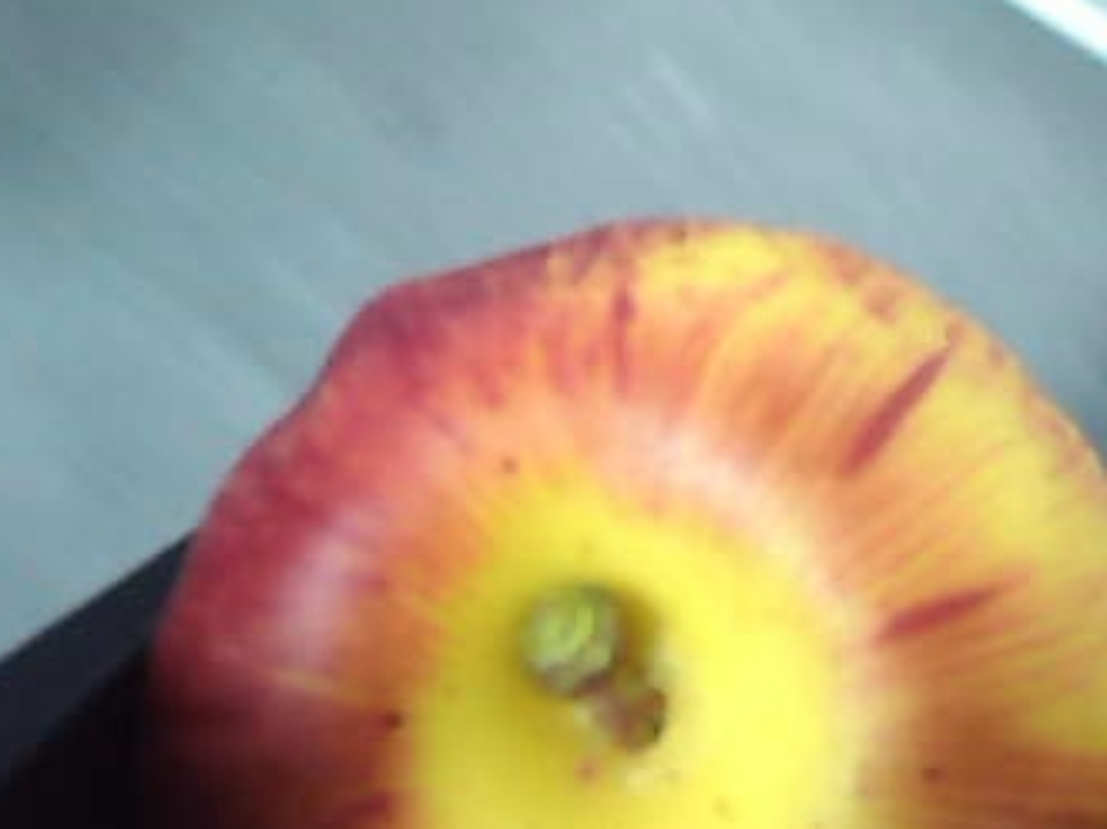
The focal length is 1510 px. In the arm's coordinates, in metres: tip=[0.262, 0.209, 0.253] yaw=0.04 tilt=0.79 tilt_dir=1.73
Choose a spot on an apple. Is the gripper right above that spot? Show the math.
Apple: pixel (662, 622)
Where the gripper would land: (666, 563)
Offset right in the picture ≈ 0.003 m
Offset up in the picture ≈ -0.010 m
Picture right, in the arm's axes = (cos(yaw), sin(yaw)) = (cos(0.04), sin(0.04)) = (0.999, 0.040)
Picture up, in the arm's axes = (-sin(yaw), cos(yaw)) = (-0.040, 0.999)
Move = offset right × picture right + offset up × picture up = 0.003 × (0.999, 0.040) + (-0.010) × (-0.040, 0.999) = (0.003, -0.010) m
Target = tip + move = (0.262, 0.209) + (0.003, -0.010) = (0.265, 0.199) m
Distance to move = √(0.003² + (-0.010)²) = 0.010 m
Lined up (within 0.02 m)? 0.010 < 0.02, so yes
